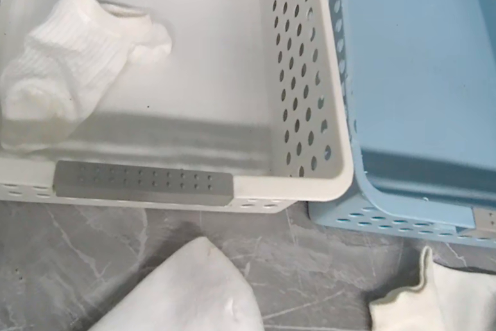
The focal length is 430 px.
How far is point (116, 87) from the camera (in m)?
0.295
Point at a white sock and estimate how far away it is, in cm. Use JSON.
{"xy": [79, 49], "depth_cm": 26.9}
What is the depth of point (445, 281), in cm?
29.6
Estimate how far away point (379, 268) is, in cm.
29.2
